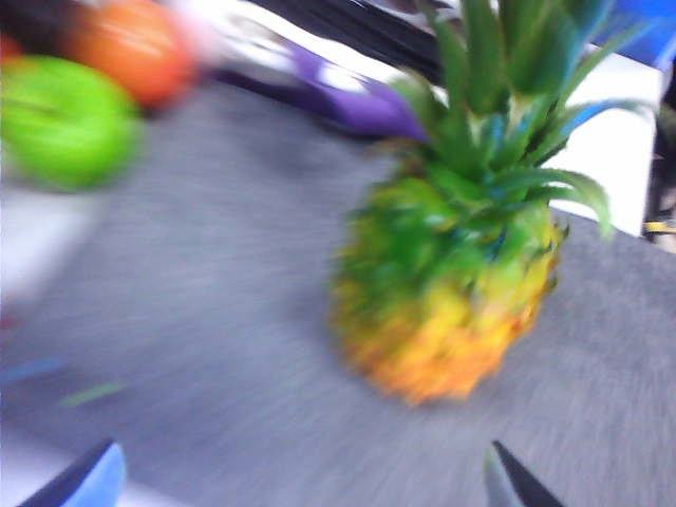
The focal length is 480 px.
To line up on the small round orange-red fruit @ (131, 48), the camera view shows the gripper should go up.
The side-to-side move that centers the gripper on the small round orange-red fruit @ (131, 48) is 139mm to the left.
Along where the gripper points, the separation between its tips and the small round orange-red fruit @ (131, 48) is 287mm.
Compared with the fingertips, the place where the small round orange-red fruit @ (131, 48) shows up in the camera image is higher.
